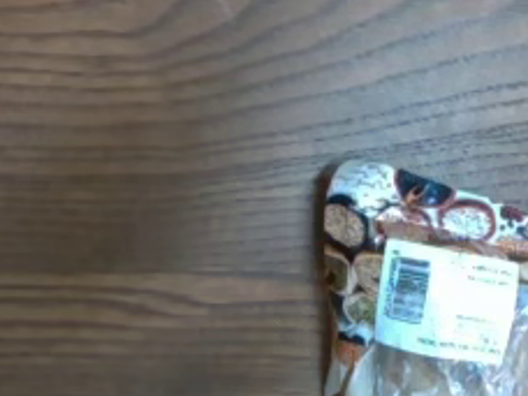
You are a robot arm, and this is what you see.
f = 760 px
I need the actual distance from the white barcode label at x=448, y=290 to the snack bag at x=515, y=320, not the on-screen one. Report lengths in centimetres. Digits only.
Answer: 2.7
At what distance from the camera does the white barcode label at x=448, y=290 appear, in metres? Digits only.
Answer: 0.270
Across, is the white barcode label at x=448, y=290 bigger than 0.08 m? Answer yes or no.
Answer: No.
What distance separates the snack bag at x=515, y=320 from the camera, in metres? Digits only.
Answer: 0.271
